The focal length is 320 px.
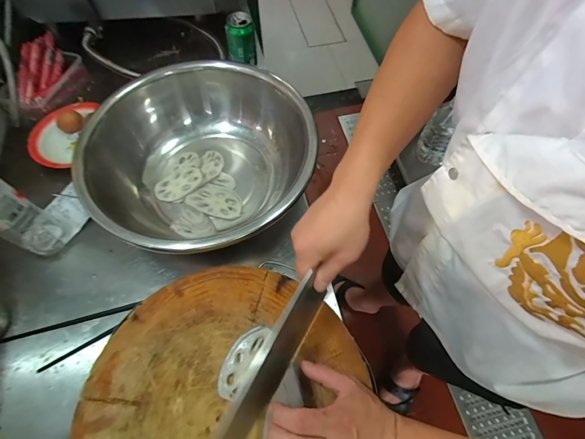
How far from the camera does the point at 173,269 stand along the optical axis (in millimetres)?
557

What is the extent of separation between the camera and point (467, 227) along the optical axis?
304mm

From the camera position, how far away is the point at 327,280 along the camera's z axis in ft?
1.283

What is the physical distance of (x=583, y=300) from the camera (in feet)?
0.738

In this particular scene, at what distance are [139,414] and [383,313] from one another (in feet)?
3.502

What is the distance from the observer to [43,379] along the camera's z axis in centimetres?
47.4

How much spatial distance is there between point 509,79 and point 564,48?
39mm

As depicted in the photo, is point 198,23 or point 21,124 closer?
point 21,124

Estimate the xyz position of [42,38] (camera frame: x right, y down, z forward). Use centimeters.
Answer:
(-54.2, -39.2, 69.2)

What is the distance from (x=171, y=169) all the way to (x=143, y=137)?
84 mm

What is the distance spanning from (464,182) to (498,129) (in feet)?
0.194

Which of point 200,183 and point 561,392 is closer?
point 561,392

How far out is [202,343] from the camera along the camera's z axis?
43.6cm

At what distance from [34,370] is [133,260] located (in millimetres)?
203

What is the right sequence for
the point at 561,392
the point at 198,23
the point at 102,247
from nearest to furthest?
the point at 561,392 → the point at 102,247 → the point at 198,23

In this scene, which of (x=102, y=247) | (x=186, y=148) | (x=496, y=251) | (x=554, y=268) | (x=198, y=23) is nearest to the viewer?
(x=554, y=268)

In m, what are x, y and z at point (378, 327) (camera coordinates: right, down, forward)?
(0.342, 0.429, 1.266)

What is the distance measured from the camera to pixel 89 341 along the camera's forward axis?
0.498m

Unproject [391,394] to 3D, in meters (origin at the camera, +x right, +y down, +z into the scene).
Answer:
(0.346, 0.610, 1.112)

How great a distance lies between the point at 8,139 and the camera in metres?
0.673

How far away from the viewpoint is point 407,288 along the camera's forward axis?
57.6 centimetres

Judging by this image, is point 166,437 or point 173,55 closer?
point 166,437

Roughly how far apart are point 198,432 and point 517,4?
51.5 cm
